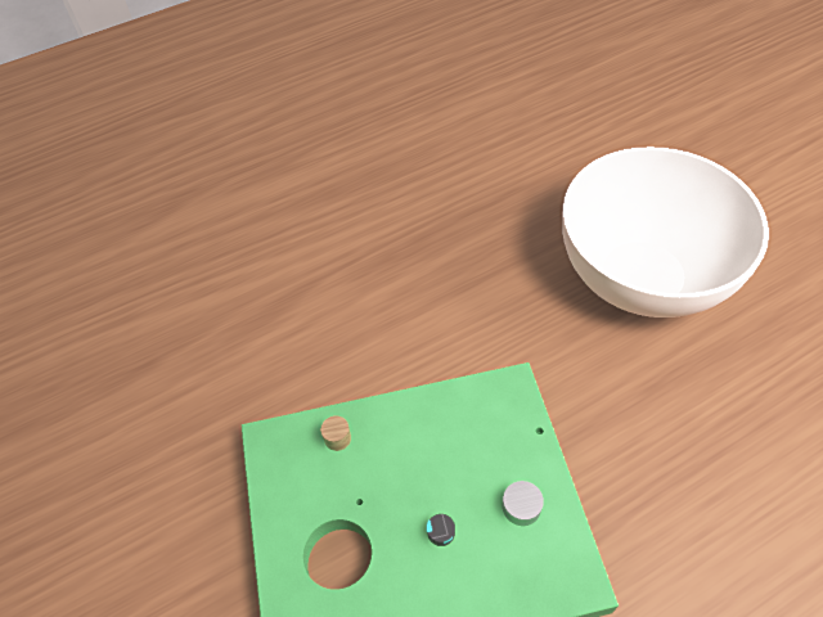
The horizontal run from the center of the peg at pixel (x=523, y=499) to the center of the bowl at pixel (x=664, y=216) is 20.4 centimetres.
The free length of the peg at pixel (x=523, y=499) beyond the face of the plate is 1.1 centimetres.
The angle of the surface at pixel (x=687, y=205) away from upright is 33 deg.
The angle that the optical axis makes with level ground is 55 deg.
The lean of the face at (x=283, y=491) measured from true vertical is 90 deg.
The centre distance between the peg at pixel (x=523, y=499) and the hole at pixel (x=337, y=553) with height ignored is 10.7 centimetres.
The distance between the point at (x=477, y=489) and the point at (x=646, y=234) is 23.9 centimetres.
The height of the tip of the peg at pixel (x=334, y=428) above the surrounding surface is 1.4 centimetres.
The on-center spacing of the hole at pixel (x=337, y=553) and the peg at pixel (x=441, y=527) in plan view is 5.9 centimetres.
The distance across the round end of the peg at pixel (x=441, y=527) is 1.6 centimetres.
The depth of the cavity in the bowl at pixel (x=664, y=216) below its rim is 6.0 centimetres.
